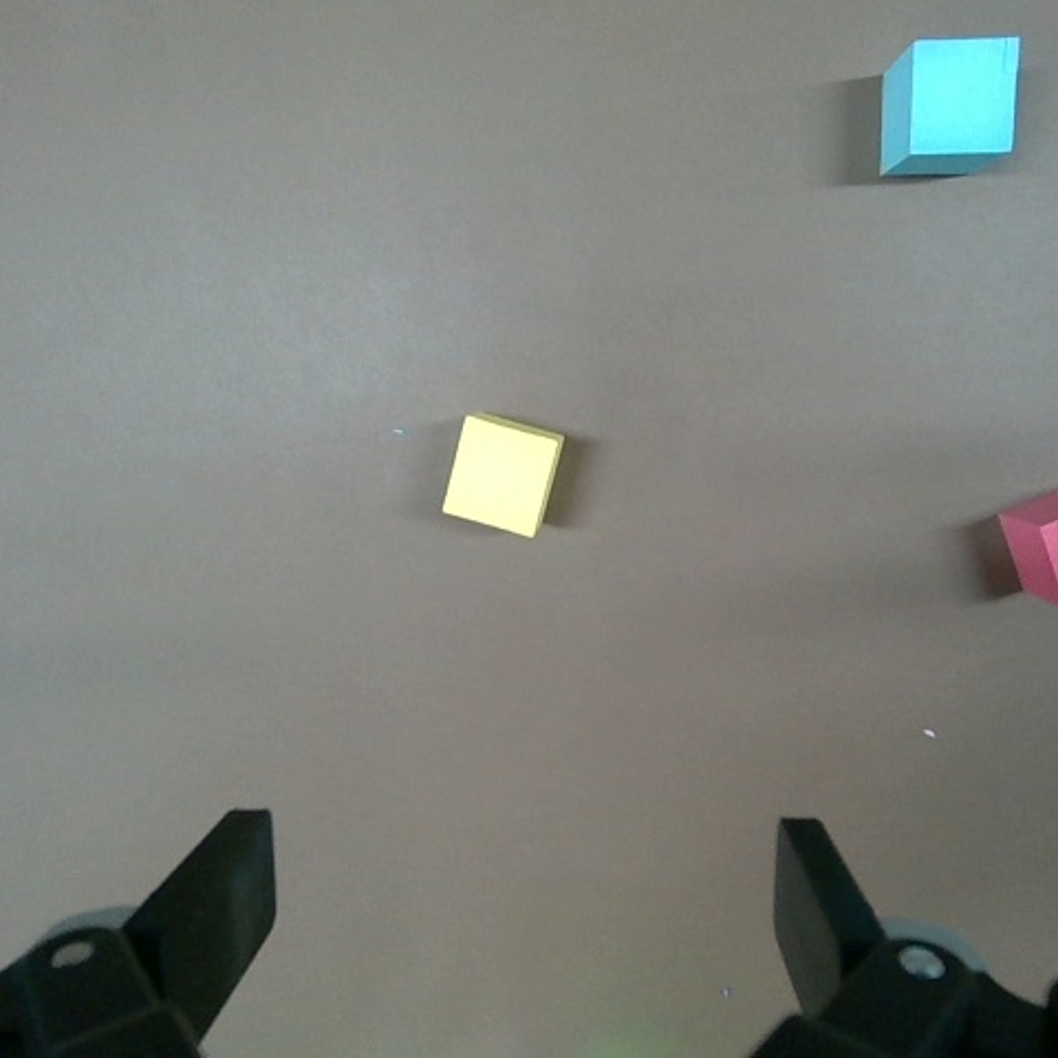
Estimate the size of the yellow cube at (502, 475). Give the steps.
Actual span ≈ 6.5 cm
Opposite edges: (489, 524), (516, 424)
Span in the image = sqrt((516 - 489)^2 + (524 - 424)^2) = 104 px
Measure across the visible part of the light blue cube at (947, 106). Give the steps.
Actual span ≈ 7.5 cm
Opposite edges: (882, 106), (1015, 106)
Span in the image = 1015 - 882 = 133 px
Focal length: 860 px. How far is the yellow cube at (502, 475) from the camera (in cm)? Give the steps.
Distance = focal length * actual span / span in the image = 860 * 6.5 / 104 = 53.8 cm
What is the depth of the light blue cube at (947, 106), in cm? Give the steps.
Distance = focal length * actual span / span in the image = 860 * 7.5 / 133 = 48.5 cm
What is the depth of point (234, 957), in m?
0.13
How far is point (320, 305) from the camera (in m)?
0.58
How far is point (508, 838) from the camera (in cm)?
64.3
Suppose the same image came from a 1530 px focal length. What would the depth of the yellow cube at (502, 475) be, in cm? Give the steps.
Distance = focal length * actual span / span in the image = 1530 * 6.5 / 104 = 95.6 cm
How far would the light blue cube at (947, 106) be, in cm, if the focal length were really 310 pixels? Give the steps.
Distance = focal length * actual span / span in the image = 310 * 7.5 / 133 = 17.5 cm
